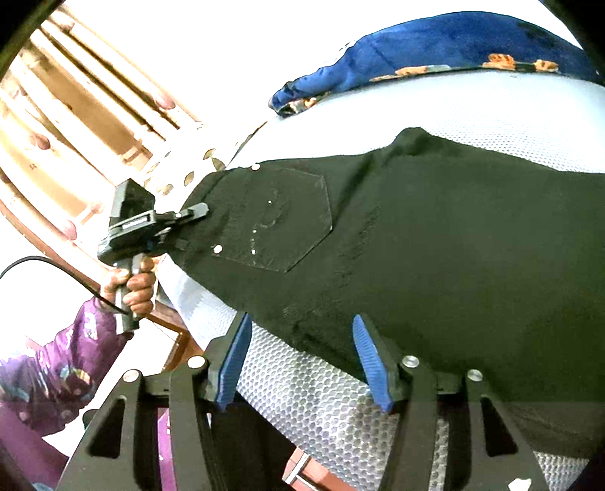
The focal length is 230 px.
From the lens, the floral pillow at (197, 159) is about 614 mm away.
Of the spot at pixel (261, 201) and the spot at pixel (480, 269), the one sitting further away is the spot at pixel (261, 201).
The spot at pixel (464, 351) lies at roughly 102 mm from the camera.
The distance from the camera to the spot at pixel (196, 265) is 271 mm.
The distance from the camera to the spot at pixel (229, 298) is 242 mm.
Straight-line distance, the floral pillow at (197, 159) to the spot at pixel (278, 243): 551 mm.
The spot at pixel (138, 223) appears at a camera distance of 220 mm.
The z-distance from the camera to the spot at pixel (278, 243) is 241 mm.
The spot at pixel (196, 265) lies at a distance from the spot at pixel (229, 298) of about 70 mm.
